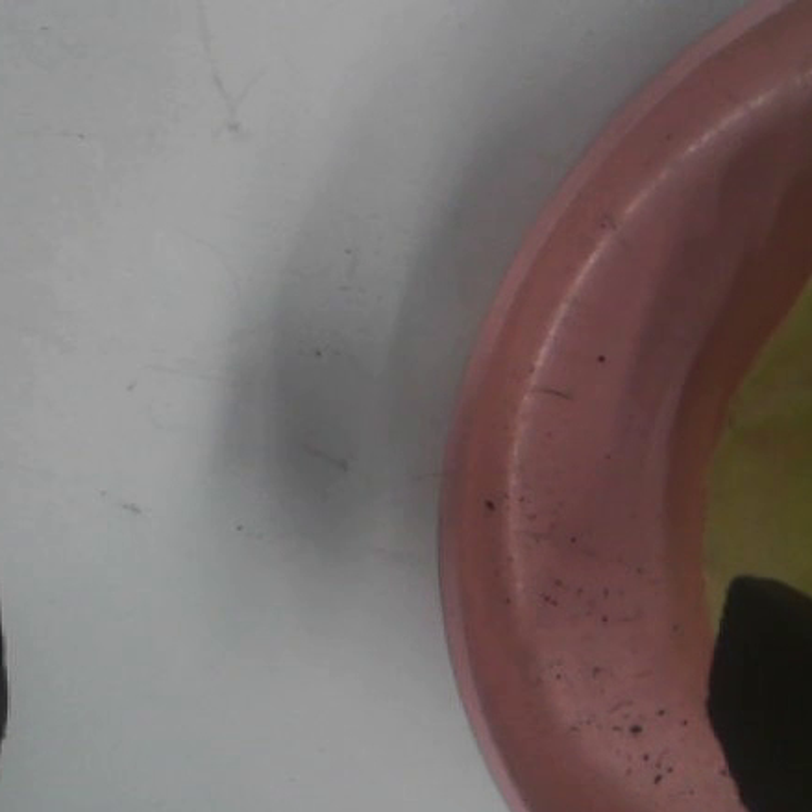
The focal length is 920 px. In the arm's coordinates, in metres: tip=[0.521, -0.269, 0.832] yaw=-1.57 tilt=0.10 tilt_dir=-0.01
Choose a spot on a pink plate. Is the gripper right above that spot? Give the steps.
Pink plate: at (583, 553)
Spot straight below the gripper: (350, 463)
Error right in the picture ≈ 0.048 m
Error up in the picture ≈ -0.017 m
Picture right, in the arm's axes = (cos(yaw), sin(yaw)) = (cos(-1.57), sin(-1.57)) = (0.001, -1.000)
Picture up, in the arm's axes = (-sin(yaw), cos(yaw)) = (1.000, 0.001)
Move = error right × picture right + error up × picture up = 0.048 × (0.001, -1.000) + (-0.017) × (1.000, 0.001) = (-0.017, -0.048) m
Target = tip + move = (0.521, -0.269) + (-0.017, -0.048) = (0.504, -0.317) m
Length of the move = √((-0.017)² + (-0.048)²) = 0.051 m
Lined up (within 0.02 m)? 0.051 ≥ 0.02, so no
